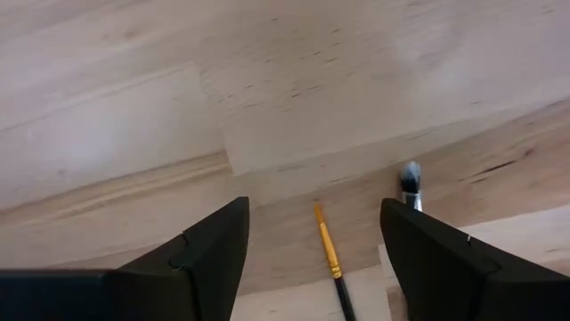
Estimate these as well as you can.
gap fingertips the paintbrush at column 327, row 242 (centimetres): 1.8
